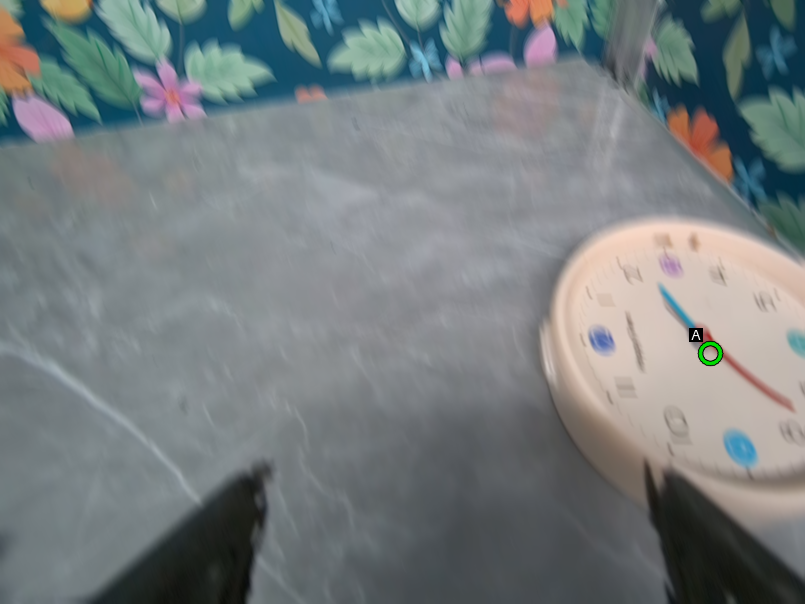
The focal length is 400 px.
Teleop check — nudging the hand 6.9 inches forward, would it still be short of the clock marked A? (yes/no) no
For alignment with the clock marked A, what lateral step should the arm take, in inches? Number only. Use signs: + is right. 4.2
